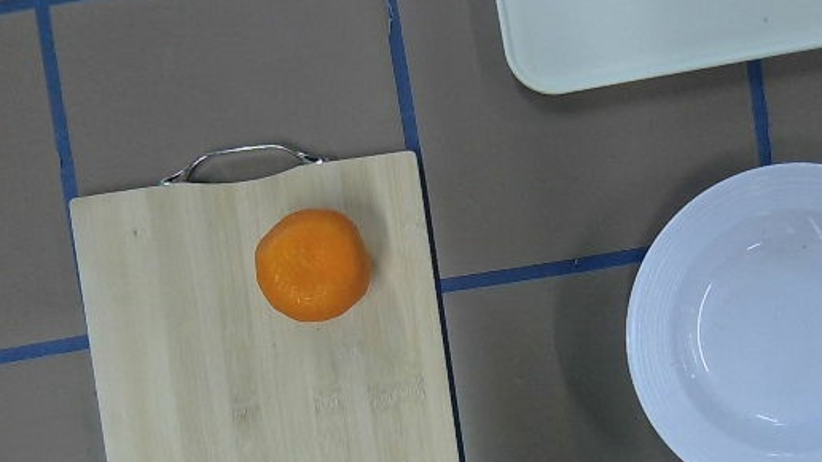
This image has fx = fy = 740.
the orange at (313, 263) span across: 7 centimetres
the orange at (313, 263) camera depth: 45 centimetres
